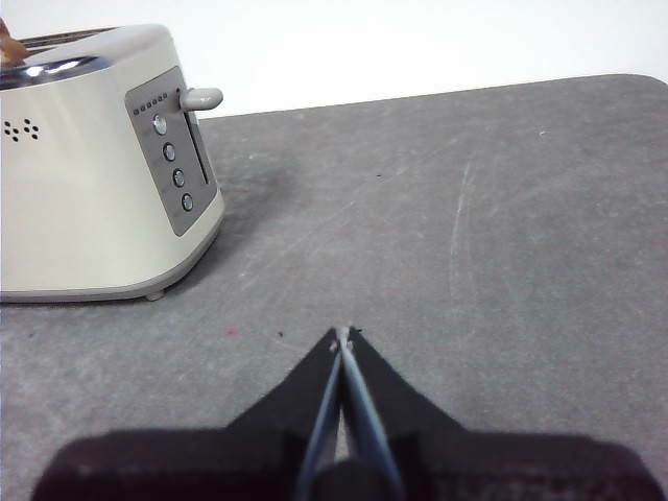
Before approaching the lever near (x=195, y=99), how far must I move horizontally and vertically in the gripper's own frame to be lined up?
left: 110 mm; up: 48 mm
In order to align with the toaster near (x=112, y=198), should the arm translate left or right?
left
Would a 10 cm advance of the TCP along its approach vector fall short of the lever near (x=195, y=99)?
yes
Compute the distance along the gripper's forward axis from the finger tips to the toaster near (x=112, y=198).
approx. 204 mm
